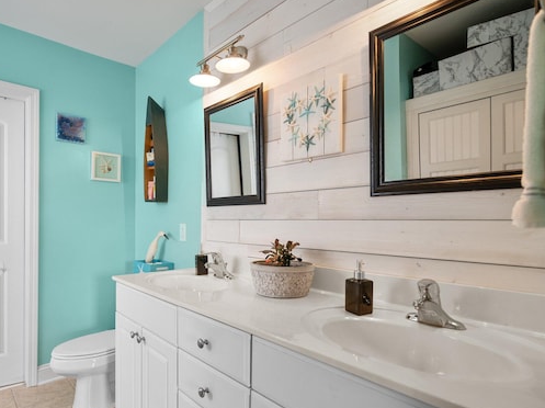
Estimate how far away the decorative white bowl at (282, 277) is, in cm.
121.0
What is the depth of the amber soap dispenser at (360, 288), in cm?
101.3
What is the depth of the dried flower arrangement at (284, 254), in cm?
128.1
